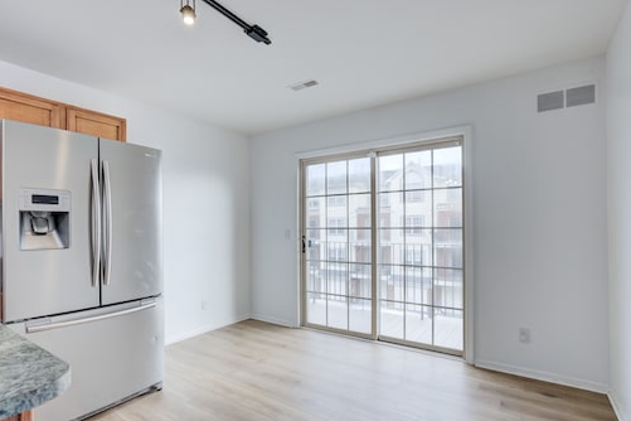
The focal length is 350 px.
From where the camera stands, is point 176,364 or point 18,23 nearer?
point 18,23

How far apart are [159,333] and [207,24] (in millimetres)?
2304

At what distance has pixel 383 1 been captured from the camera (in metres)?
2.09

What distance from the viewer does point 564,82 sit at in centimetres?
289

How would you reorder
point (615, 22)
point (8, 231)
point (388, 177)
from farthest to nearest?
point (388, 177) > point (615, 22) > point (8, 231)

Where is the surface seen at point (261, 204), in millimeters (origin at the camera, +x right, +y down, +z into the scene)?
(-755, -70, 4756)

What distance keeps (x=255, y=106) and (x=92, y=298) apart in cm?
242

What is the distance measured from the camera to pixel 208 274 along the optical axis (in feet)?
13.7

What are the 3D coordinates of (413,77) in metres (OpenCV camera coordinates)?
(0.86, -1.16, 3.12)

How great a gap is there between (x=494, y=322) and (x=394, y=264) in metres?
1.08

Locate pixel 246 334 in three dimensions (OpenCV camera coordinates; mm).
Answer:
(-828, 1479, 4015)

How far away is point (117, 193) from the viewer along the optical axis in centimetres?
251

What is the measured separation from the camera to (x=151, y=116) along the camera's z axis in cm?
367

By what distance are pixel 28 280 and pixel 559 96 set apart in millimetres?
4048

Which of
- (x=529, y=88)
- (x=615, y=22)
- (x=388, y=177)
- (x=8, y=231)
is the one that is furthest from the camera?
(x=388, y=177)

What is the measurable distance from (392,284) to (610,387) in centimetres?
188

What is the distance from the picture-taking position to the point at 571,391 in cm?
267

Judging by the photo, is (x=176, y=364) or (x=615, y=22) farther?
(x=176, y=364)

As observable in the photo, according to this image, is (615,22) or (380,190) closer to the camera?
(615,22)

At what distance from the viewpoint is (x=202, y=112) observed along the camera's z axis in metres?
3.92

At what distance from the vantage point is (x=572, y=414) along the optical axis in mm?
2354

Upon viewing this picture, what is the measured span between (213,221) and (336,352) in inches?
85.1

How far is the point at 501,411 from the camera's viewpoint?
238 centimetres
